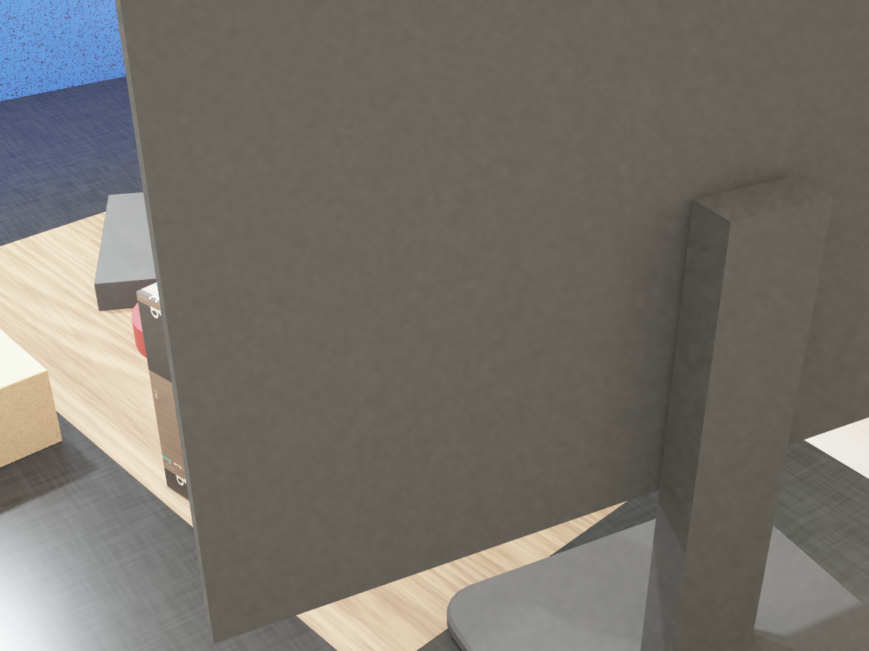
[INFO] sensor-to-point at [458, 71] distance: 41.0 cm
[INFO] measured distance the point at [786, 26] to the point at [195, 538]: 31.8 cm
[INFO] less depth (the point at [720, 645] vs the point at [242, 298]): the point at [242, 298]
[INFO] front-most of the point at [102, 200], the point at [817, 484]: the point at [817, 484]
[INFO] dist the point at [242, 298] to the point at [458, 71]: 11.3 cm
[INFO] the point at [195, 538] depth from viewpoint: 46.0 cm
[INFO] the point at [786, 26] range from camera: 46.9 cm
